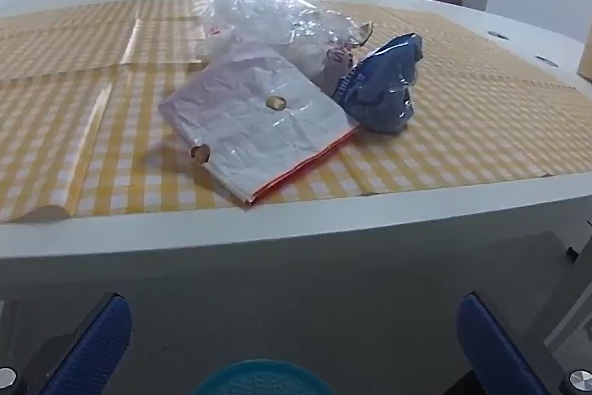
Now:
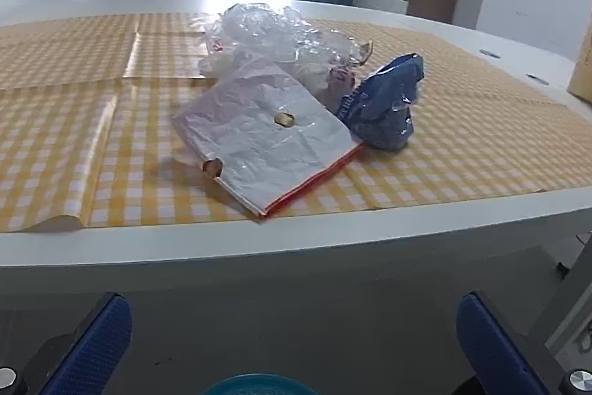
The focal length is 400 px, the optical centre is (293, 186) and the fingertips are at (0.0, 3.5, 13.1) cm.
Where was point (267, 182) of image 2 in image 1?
[256, 168]
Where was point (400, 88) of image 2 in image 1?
[397, 69]
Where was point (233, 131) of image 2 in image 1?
[222, 116]
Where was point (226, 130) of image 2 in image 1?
[216, 115]
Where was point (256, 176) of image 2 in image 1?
[244, 162]
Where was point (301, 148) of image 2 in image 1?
[292, 132]
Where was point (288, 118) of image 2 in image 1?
[279, 101]
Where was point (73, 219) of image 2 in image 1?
[59, 209]
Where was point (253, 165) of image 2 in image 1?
[242, 150]
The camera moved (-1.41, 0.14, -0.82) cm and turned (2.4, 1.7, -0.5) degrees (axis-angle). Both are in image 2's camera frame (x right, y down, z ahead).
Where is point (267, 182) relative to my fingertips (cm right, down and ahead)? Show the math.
Same point in image 1: (256, 168)
Lens distortion: small
Corrected for the turn = (256, 168) rotated by (-2.4, -1.7, 0.5) degrees = (244, 184)
Shift in x = 244 - 267 = -23 px
Pixels from centre = 244 - 293 = -49 px
Depth = (focal length * move right - pixels from centre * move ahead) / shift = (400 * (-1.41) - (-49) * (-0.82)) / (-23) = (-564 - 40.18) / (-23) = -604.18 / (-23) = 26.3 cm
Right of the camera = (x - centre x) * depth / focal length = (267 - 293) * 26.3 / 400 = -1.7 cm
Down from the camera = (y - centre y) * depth / focal length = (182 - 186) * 26.3 / 400 = -0.3 cm
From the fingertips = (right, down, depth) - fingertips = (-1.7, -0.3, 26.3) - (0.0, 3.5, 13.1) = (-1.7, -3.8, 13.2) cm
Would the fingertips close on that exact spot? no
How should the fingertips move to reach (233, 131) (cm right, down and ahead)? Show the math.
Same point in image 1: (222, 116)
Lens distortion: small
Corrected for the turn = (222, 116) rotated by (-2.4, -1.7, 0.5) degrees = (211, 132)
Shift in x = 211 - 233 = -22 px
Pixels from centre = 211 - 293 = -82 px
Depth = (focal length * move right - pixels from centre * move ahead) / shift = (400 * (-1.41) - (-82) * (-0.82)) / (-22) = (-564 - 67.24) / (-22) = -631.24 / (-22) = 28.7 cm
Right of the camera = (x - centre x) * depth / focal length = (233 - 293) * 28.7 / 400 = -4.3 cm
Down from the camera = (y - centre y) * depth / focal length = (131 - 186) * 28.7 / 400 = -3.9 cm
From the fingertips = (right, down, depth) - fingertips = (-4.3, -3.9, 28.7) - (0.0, 3.5, 13.1) = (-4.3, -7.4, 15.6) cm
Would the fingertips close on that exact spot? no
